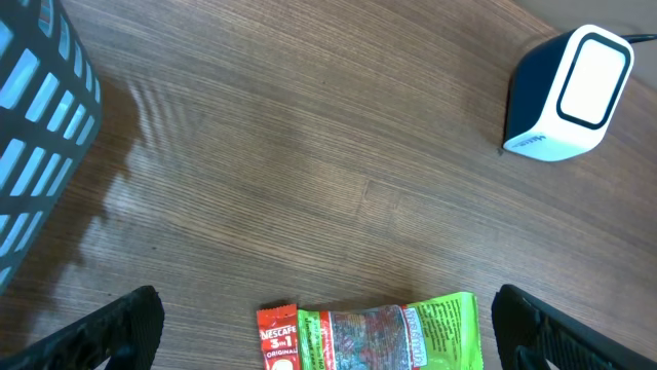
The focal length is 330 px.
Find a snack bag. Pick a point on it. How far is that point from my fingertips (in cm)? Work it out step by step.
Where the fingertips would meet: pixel (326, 304), depth ≈ 9.5 cm
Snack bag: pixel (416, 335), depth ≈ 28.6 cm
Ahead = object depth − fingertip depth = 28.6 − 9.5 = 19.1 cm
Right of the fingertips ≈ 7.5 cm
Down from the fingertips ≈ 9.5 cm
Distance = √(ahead² + right² + down²) = √(19.1² + 7.5² + 9.5²) = 22.6 cm
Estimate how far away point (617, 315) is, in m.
0.416
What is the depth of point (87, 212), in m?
0.257
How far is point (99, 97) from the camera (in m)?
0.257
